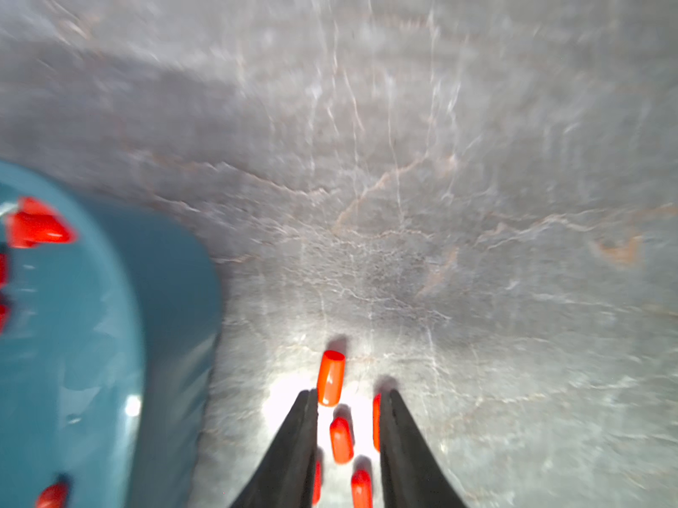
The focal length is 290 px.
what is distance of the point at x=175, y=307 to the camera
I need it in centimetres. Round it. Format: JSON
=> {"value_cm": 10}
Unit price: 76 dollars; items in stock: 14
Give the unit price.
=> 76 dollars
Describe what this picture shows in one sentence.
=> A dark two-fingered gripper is over several small red-orange pieces on a grey, marble-like surface, next to a blue-teal container with more red pieces in it.
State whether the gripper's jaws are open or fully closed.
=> Open
